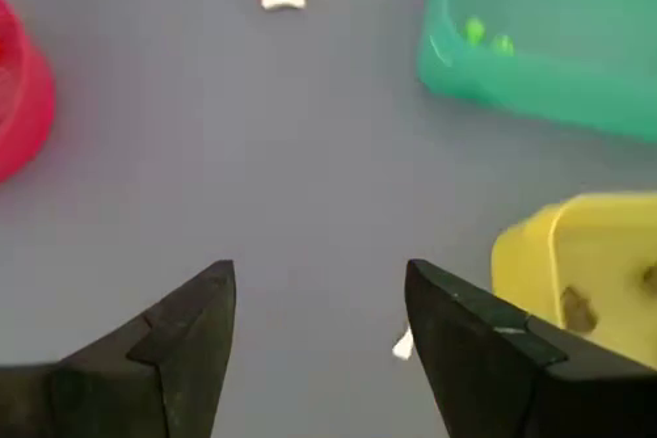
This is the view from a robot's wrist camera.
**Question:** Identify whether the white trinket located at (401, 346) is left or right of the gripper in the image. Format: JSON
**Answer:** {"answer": "right"}

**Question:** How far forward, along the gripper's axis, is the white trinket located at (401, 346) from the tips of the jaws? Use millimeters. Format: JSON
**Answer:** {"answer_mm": 93}

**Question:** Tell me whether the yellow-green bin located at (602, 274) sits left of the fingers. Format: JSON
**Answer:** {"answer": false}

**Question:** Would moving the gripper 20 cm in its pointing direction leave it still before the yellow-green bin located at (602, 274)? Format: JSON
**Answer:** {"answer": false}

